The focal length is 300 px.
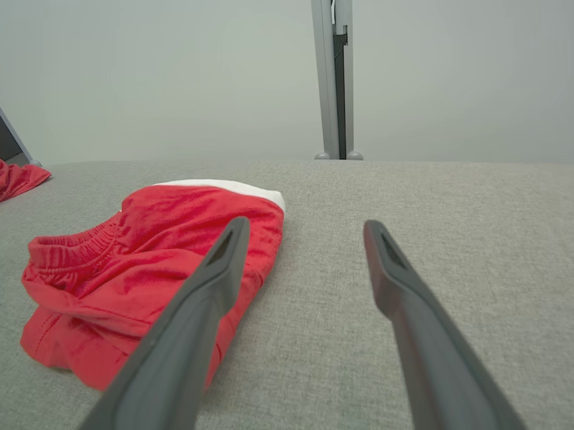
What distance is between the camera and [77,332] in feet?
0.559

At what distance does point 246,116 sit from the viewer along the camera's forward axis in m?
0.689

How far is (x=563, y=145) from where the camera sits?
0.520m

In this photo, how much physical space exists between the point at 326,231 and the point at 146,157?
2.490ft

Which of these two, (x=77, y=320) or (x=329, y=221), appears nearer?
(x=77, y=320)

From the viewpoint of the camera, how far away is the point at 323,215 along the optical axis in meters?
0.269

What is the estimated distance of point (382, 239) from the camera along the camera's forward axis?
9.1 centimetres

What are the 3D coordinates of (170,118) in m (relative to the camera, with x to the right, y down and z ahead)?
(-0.295, -0.245, 0.752)

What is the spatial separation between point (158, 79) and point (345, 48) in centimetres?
44.0

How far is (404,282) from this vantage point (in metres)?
0.075

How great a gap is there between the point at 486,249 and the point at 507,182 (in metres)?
0.127

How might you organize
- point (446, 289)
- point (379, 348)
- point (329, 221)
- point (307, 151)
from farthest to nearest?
point (307, 151) → point (329, 221) → point (446, 289) → point (379, 348)

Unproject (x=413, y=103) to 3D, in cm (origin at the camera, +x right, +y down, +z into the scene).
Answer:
(25.7, -22.8, 57.0)

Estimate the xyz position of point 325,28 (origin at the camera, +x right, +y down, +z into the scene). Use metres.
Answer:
(0.073, -0.358, 0.543)

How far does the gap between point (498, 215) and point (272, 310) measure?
0.676 ft

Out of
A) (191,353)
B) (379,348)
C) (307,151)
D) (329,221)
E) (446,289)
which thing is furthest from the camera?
(307,151)

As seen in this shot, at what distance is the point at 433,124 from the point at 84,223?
2.016ft

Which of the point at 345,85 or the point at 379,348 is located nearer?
the point at 379,348

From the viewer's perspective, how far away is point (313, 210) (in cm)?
27.9

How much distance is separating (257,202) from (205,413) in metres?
0.131

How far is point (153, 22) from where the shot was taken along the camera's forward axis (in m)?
0.624

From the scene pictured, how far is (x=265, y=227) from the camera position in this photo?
21.6 cm

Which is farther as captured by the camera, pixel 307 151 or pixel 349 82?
pixel 307 151
